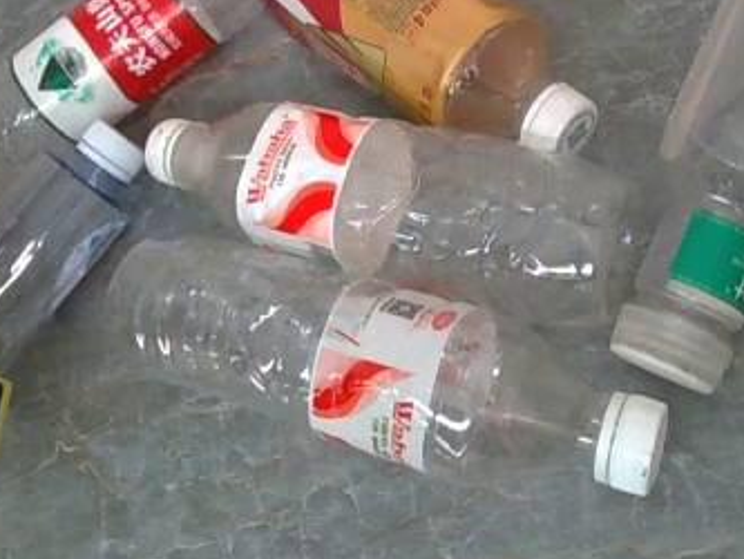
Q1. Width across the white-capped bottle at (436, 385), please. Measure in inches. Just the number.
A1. 2.3

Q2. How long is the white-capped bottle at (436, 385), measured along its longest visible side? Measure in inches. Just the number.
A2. 8.8

